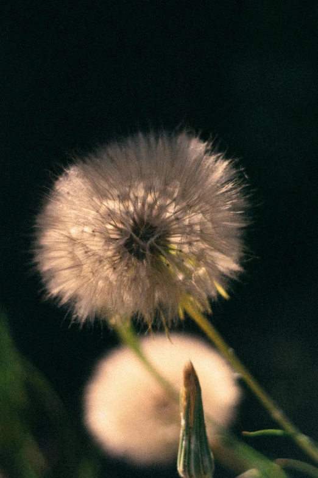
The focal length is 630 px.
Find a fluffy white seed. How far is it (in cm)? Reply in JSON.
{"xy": [141, 228], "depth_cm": 11.3}
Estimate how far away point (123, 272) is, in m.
0.112
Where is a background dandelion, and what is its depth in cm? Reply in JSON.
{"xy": [150, 405], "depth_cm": 14.2}
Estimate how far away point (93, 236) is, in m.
0.113
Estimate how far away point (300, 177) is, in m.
0.146
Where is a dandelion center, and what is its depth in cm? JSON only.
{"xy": [144, 239], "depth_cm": 11.2}
